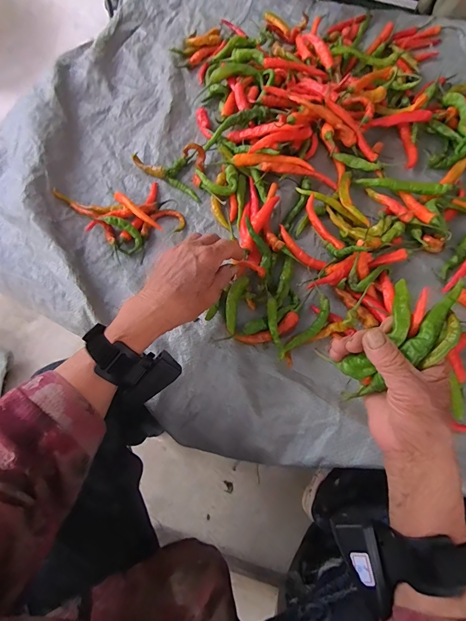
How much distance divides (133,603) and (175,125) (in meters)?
0.629

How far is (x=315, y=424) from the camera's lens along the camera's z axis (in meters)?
0.358

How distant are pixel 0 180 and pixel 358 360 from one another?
23.03 inches

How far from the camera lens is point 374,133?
1.756ft

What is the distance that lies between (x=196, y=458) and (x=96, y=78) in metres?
0.780

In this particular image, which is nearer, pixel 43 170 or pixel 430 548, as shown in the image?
pixel 430 548

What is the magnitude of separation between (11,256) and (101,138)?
0.241 meters

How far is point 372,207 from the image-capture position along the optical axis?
490 mm

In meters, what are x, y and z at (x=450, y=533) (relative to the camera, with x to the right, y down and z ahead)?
(0.160, 0.164, 0.244)

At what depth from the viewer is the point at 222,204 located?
47.3 centimetres

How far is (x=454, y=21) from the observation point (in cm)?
62.9

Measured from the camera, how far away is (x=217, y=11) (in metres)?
0.696

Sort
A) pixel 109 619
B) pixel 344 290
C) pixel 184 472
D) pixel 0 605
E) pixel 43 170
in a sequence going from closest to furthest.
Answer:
pixel 0 605
pixel 109 619
pixel 344 290
pixel 43 170
pixel 184 472

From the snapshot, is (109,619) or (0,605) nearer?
(0,605)

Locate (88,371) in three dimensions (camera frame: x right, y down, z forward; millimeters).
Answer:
(-131, 56, 302)

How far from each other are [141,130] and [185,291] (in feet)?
1.271

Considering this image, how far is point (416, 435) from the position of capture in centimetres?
24.9

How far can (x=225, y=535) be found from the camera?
0.695m

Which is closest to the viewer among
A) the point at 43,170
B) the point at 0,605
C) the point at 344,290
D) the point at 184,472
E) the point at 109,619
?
the point at 0,605

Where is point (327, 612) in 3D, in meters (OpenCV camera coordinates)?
(0.091, 0.290, 0.318)

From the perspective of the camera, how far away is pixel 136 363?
332 mm

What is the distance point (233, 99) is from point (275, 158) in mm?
150
